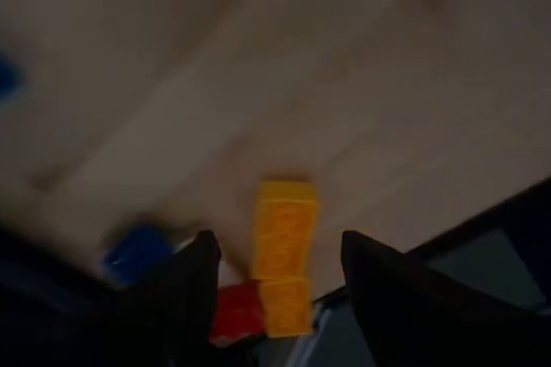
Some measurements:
Operator: Using the camera on the wrist, should the hand be nudged up or down to point right at the long orange-yellow brick at <283, 256>?
Robot: Down.
Operator: Find the offset of the red brick at <235, 310> from the fingertip point, expressed in the gripper frame. I need it in centimetres.
Robot: Left 2.3 cm; down 10.9 cm; forward 9.6 cm.
Operator: The blue brick at <139, 253> is on the left or the right of the end effector?
Robot: Left.
Operator: Along the gripper's forward direction, how far do the fingertips have left to the blue brick at <139, 253> in centimetres?
Robot: 8.4 cm.
Operator: How far in front of the tool tip does the long orange-yellow brick at <283, 256> sit along the tool axis, ignoring sideways offset in centimetres?
Robot: 8.2 cm.
Operator: How big is the sideways gap from the hand to the long orange-yellow brick at <283, 256>, and which way in centimetres?
Robot: Right 0.9 cm.
Operator: Before grasping, in my camera's picture, do I need to go up or down to point straight at the blue brick at <139, 253>?
Robot: Down.
